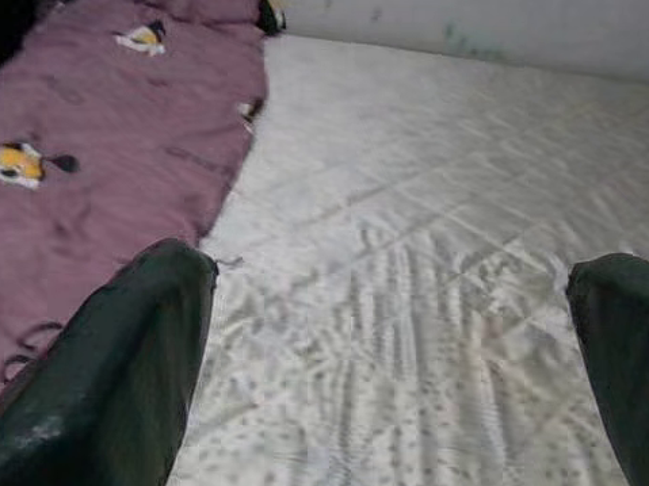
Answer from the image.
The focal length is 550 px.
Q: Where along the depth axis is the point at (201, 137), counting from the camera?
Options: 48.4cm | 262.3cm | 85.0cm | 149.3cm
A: 85.0cm
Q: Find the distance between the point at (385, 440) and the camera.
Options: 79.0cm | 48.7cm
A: 48.7cm
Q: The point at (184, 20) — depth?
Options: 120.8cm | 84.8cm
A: 120.8cm
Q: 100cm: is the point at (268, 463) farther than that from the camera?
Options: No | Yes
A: No
